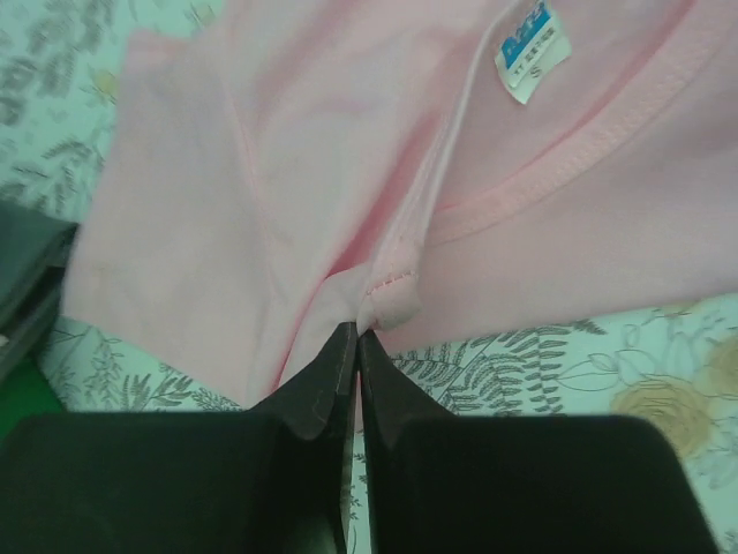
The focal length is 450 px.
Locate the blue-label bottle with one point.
can't see any blue-label bottle
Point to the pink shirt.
(290, 173)
